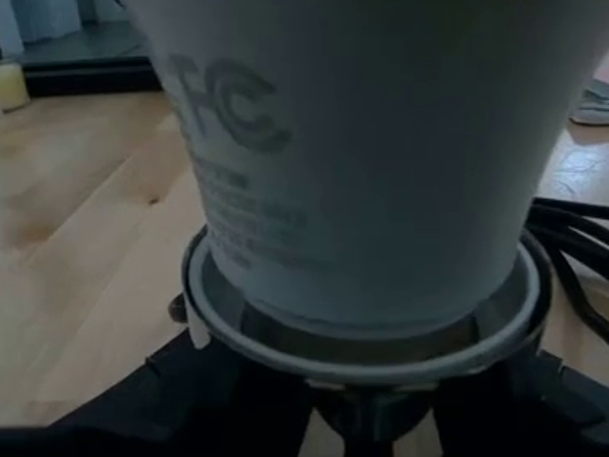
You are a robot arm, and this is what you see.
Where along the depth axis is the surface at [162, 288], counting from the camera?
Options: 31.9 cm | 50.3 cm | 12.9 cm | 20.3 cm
20.3 cm
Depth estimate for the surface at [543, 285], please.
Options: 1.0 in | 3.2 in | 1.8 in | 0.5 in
3.2 in
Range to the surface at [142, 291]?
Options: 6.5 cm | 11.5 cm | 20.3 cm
20.3 cm
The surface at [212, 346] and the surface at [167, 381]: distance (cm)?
1.2 cm.
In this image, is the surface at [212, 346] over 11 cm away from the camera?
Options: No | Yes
No
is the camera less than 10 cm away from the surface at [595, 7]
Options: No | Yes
Yes
